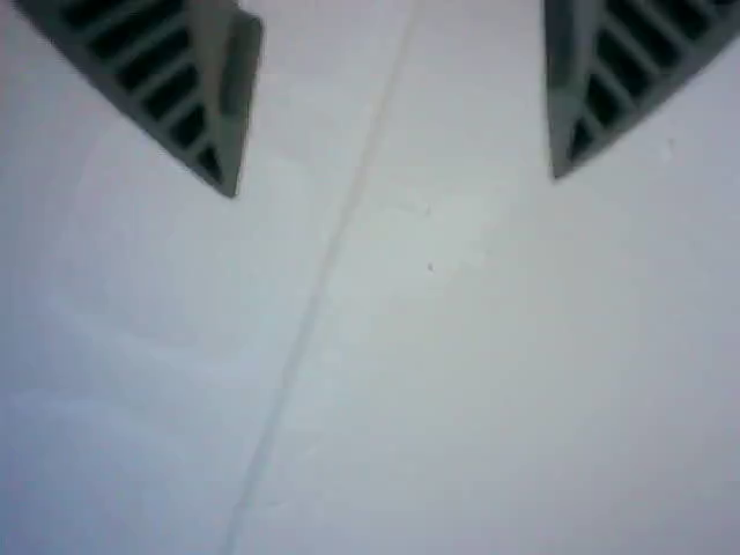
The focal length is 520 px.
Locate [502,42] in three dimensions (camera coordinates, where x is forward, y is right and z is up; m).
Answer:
(0.247, 0.062, 0.111)

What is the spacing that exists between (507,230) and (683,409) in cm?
12.5

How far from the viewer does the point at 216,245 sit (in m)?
0.247

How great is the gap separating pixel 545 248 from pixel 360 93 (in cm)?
11.4

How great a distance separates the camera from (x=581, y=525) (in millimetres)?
259

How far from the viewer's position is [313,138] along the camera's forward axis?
9.70 inches

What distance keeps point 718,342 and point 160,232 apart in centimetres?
27.2

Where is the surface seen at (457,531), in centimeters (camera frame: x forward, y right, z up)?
(25.8, 4.3, -12.5)

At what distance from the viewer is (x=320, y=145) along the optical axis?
24.6 centimetres

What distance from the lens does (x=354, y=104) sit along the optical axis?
0.808ft

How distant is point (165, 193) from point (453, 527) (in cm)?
21.3

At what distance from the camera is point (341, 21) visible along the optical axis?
24.6 cm

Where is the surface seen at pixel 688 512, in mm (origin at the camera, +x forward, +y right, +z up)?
(258, 158, -116)

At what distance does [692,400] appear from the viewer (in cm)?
25.6

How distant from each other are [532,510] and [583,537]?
0.028 m

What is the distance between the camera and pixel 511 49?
0.246m

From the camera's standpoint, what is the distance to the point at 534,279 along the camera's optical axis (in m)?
0.249

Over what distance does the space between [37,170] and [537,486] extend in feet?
0.927
